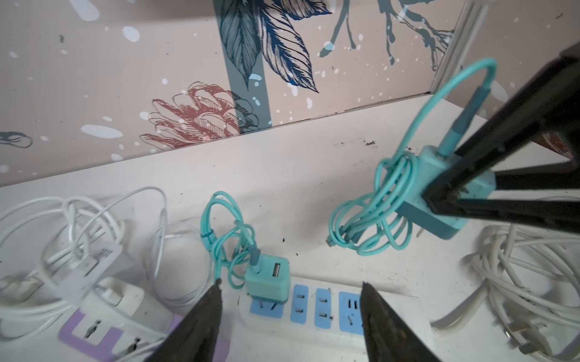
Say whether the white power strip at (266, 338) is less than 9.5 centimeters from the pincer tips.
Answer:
No
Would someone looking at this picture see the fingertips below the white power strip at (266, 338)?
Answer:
No
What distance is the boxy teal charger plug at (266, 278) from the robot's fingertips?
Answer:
9.8 centimeters
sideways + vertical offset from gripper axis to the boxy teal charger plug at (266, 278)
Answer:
2.0 centimeters left and 7.2 centimeters down
